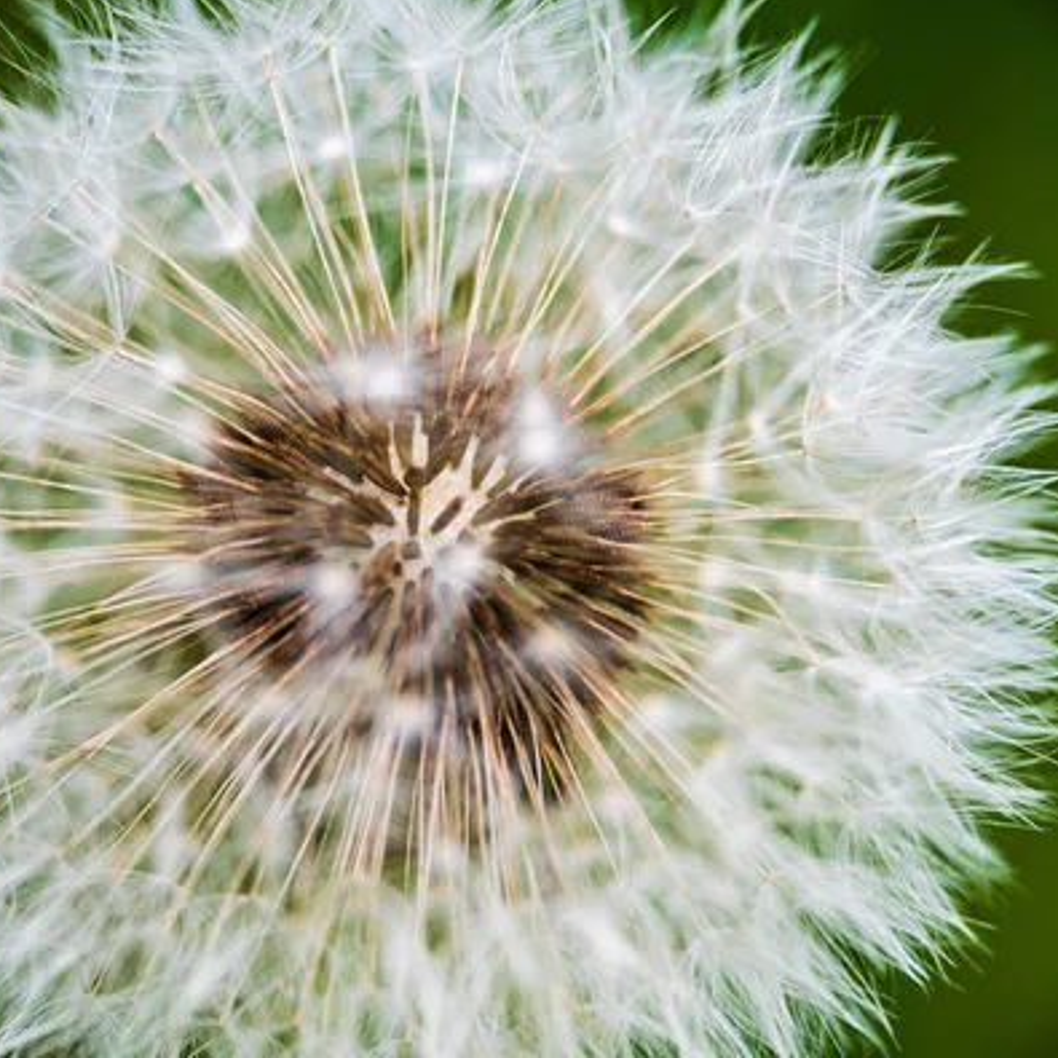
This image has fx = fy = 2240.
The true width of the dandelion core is 1.4 centimeters.
